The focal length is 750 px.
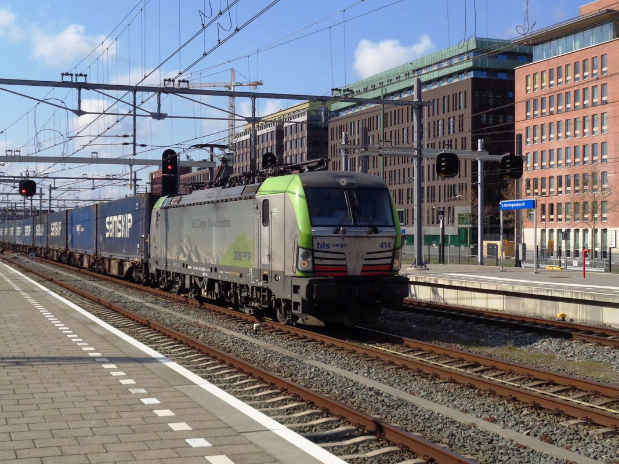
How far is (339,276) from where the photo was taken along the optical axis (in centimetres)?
1519

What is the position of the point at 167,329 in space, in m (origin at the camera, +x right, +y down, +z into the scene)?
(-2.91, 2.00, 15.43)

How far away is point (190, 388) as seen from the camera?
9221mm

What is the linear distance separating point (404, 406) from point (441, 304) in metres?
14.2

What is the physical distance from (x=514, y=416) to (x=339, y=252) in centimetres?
692

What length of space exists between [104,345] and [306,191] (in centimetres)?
499

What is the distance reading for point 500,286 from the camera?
23.3 metres

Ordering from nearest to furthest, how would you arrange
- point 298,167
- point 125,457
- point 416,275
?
point 125,457, point 298,167, point 416,275

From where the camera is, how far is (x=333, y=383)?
10.5 meters

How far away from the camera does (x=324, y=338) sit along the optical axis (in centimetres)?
1480

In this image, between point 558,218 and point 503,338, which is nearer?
point 503,338

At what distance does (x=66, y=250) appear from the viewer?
160ft

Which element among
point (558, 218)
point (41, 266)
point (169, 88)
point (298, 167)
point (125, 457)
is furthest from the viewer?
point (558, 218)

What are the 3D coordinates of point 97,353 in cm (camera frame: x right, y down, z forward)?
(-338, 194, 1203)

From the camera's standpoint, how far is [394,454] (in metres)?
6.86

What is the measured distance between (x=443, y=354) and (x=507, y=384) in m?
2.53

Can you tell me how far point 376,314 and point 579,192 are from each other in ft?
188

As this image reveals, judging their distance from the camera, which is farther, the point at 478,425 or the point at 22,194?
the point at 22,194

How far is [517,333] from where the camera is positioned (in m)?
16.3

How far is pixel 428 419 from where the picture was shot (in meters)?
8.45

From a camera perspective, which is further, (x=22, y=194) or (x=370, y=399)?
(x=22, y=194)

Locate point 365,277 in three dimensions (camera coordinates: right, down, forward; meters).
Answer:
(1.14, 0.93, 15.40)

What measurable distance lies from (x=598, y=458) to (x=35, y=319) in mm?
13221
